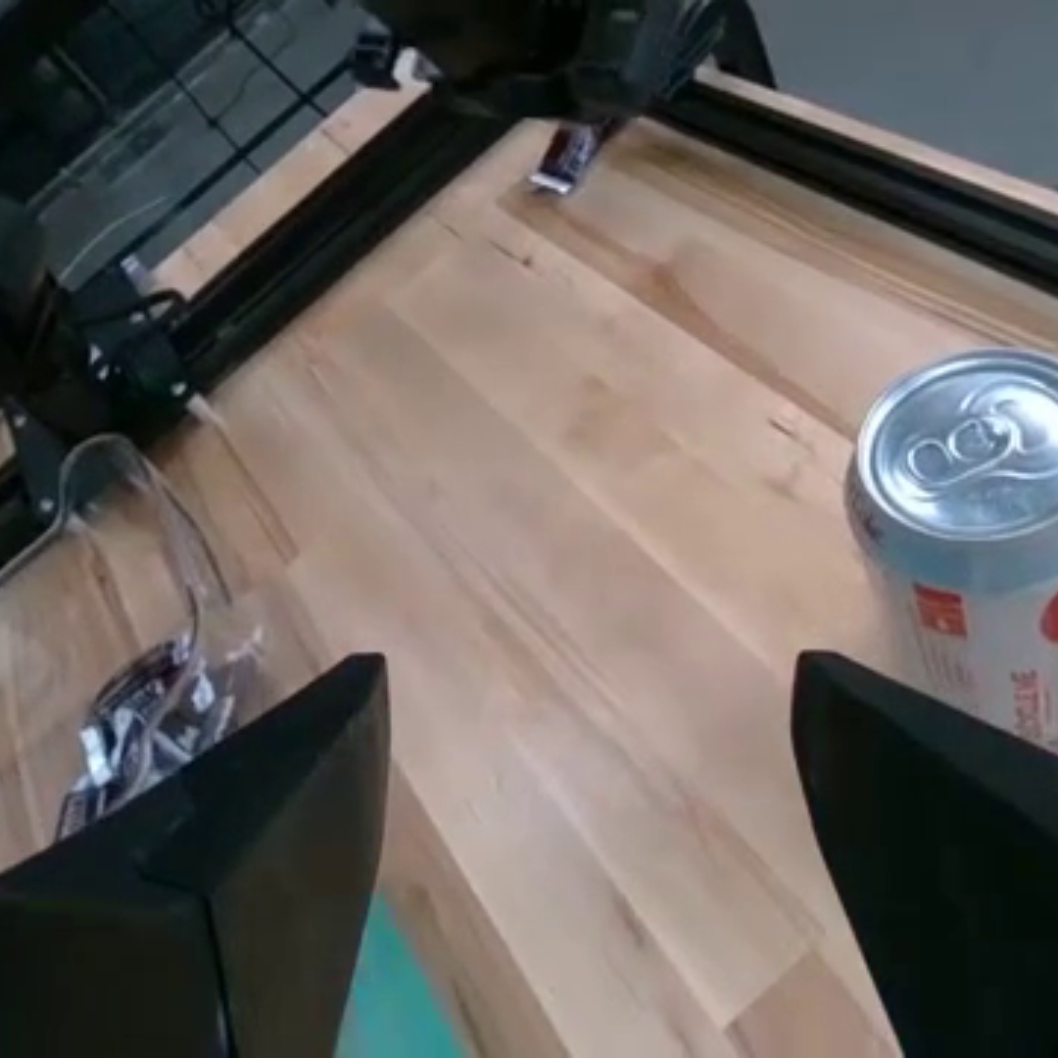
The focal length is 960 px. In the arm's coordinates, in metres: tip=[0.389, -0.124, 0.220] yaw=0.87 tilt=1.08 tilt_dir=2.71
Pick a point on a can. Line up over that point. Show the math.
Can: at (997, 471)
Where the gripper would land: (913, 1029)
Offset right in the picture ≈ 0.058 m
Offset up in the picture ≈ 0.088 m
Picture right, in the arm's axes = (cos(yaw), sin(yaw)) = (cos(0.87), sin(0.87)) = (0.645, 0.764)
Picture up, in the arm's axes = (-sin(yaw), cos(yaw)) = (-0.764, 0.645)
Move = offset right × picture right + offset up × picture up = 0.058 × (0.645, 0.764) + 0.088 × (-0.764, 0.645) = (-0.030, 0.101) m
Goal = tip + move = (0.389, -0.124) + (-0.030, 0.101) = (0.359, -0.023) m
Length of the move = √((-0.030)² + 0.101²) = 0.105 m
Lined up to begin with (within 0.02 m)? 0.105 ≥ 0.02, so no
